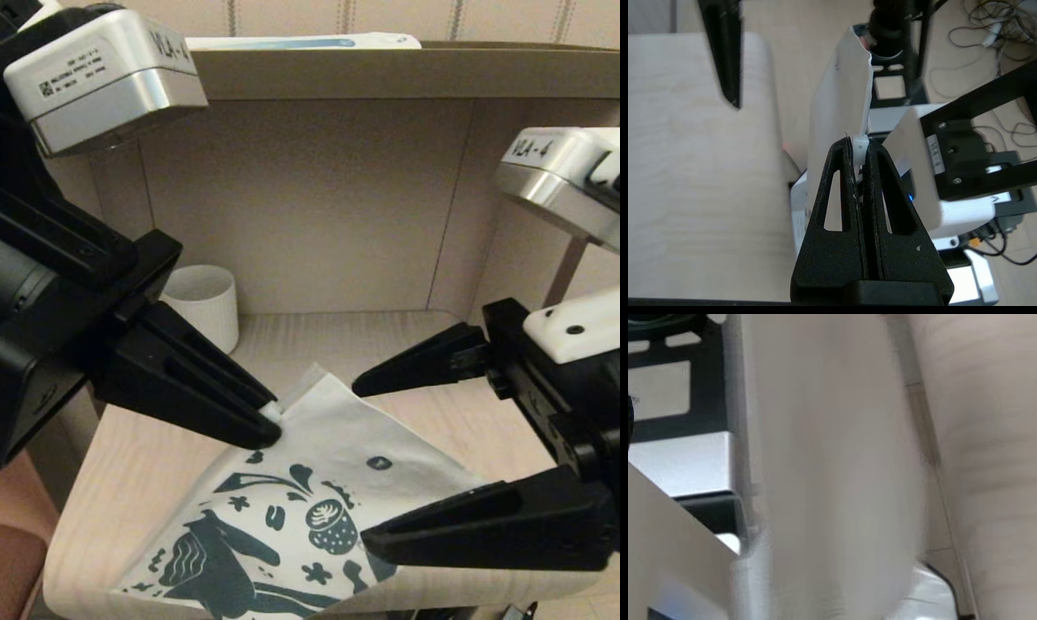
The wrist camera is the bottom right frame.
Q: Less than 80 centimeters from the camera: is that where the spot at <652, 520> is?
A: yep
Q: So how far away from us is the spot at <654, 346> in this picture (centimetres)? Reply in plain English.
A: The camera is 57.9 centimeters from the spot at <654, 346>.
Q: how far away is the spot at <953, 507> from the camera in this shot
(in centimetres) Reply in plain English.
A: Looks like 31.5 centimeters.
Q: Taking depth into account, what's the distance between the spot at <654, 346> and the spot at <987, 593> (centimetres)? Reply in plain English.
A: About 40.4 centimeters apart.
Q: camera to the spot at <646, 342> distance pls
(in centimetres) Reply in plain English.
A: That's 58.1 centimeters.
